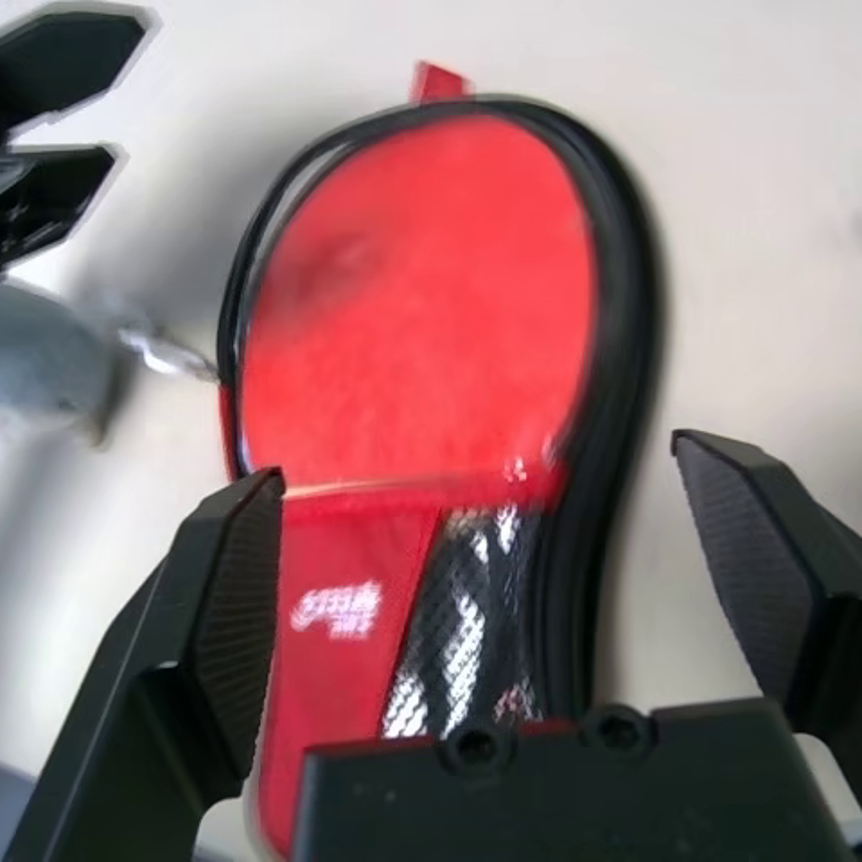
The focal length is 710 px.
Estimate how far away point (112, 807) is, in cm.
6.9
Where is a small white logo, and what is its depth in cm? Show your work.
Position in the image: (349, 609)
Opposite edges: (333, 587), (340, 639)
Size in the image = sqrt((340 - 333)^2 + (639 - 587)^2) = 52 px
Physical size ≈ 1.7 cm
Distance = focal length * physical size / size in the image = 710 * 1.7 / 52 = 23.2 cm
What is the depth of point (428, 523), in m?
0.233
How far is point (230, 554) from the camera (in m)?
0.097
